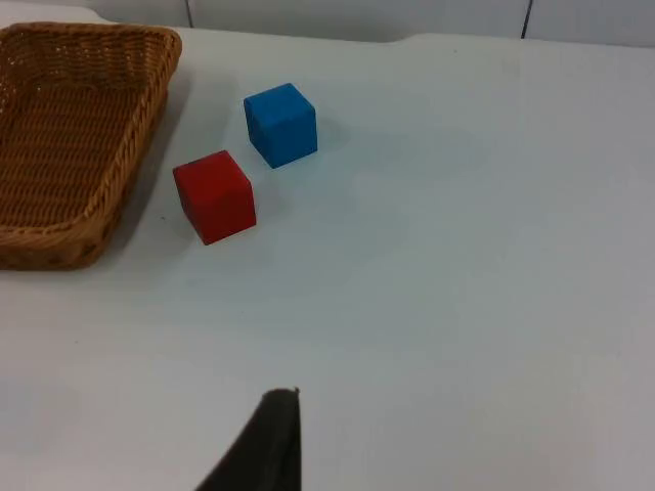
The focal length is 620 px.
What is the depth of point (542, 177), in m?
0.562
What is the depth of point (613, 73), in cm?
66.3
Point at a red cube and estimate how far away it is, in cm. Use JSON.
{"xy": [216, 195], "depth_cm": 48.9}
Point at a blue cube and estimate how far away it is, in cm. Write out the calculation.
Position in the image: (281, 123)
Edge pixels: (269, 89), (295, 160)
Span in pixels = √((295 − 269)² + (160 − 89)²) = 76 px
Physical span ≈ 6.8 cm
Depth = focal length × physical span ÷ span in pixels = 620 × 6.8 ÷ 76 = 55.5 cm
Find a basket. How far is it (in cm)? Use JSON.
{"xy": [124, 153], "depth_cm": 50.0}
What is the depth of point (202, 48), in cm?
71.4
